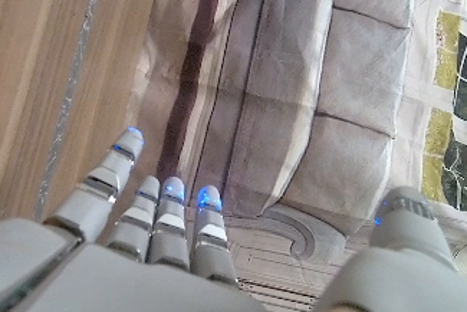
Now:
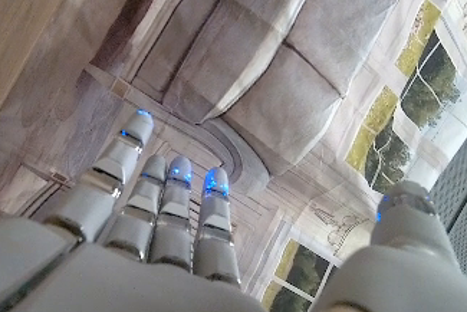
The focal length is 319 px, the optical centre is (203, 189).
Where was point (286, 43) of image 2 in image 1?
[318, 113]
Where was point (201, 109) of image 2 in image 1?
[258, 202]
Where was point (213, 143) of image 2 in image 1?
[279, 227]
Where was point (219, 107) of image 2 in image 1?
[274, 194]
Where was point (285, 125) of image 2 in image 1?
[344, 187]
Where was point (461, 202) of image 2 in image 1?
out of view
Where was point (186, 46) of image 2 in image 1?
[227, 154]
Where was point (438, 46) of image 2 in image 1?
out of view
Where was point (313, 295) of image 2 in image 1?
out of view
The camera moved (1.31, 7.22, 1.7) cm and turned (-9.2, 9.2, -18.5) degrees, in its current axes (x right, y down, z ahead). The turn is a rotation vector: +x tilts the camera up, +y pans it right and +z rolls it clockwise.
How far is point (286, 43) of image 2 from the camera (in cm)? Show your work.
In image 1: (318, 113)
Lens distortion: small, but non-square pixels can throw off triangulation
Estimated depth ≈ 52.0 cm
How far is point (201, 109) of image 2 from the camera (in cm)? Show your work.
In image 1: (258, 202)
Lens distortion: small, but non-square pixels can throw off triangulation
Estimated depth ≈ 53.0 cm
